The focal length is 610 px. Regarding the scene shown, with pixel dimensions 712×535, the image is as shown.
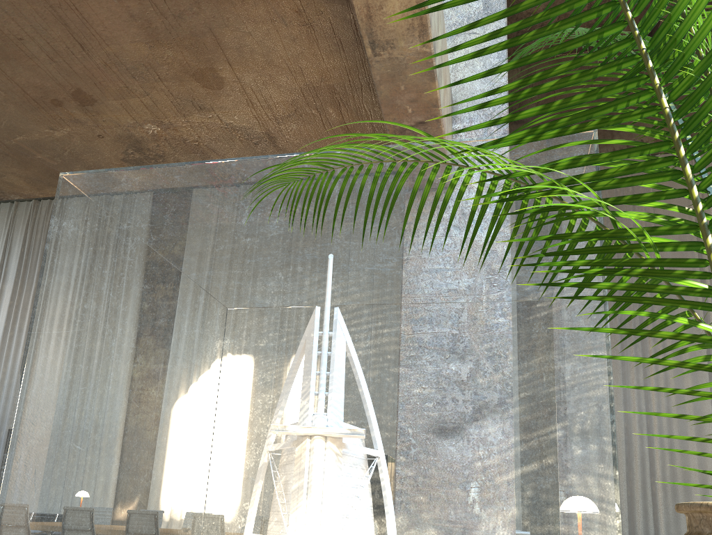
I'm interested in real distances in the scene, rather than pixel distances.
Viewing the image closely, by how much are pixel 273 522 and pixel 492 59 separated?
113 ft

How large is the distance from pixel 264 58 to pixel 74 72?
4.35 ft

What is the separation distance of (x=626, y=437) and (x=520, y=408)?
167 feet

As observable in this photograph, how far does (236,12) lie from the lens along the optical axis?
376 cm

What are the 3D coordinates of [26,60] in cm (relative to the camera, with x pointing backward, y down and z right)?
(-424, -134, -217)

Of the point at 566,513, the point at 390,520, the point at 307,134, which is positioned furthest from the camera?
the point at 566,513

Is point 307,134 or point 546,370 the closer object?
point 307,134

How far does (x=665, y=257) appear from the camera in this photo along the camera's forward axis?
1231 centimetres

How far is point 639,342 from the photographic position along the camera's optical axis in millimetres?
11780

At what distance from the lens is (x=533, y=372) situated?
6062 centimetres

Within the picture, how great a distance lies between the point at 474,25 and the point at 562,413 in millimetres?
48053

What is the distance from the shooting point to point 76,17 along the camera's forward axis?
152 inches

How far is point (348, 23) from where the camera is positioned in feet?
12.4

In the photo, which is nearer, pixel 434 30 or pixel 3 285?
pixel 434 30

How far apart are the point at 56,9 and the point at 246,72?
1.13 meters

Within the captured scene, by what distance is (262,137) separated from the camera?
4881 mm

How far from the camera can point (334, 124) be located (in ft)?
15.4

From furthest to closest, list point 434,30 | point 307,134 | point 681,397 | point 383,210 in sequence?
point 681,397 → point 307,134 → point 434,30 → point 383,210

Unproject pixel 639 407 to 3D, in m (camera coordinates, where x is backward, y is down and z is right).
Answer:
(-11.31, 2.63, 5.36)

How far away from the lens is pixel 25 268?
15.7 m

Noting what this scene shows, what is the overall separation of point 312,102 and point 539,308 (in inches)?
2360

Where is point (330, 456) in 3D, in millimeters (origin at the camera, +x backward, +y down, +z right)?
(-35177, 11170, -1490)

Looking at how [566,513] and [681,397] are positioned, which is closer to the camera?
[681,397]
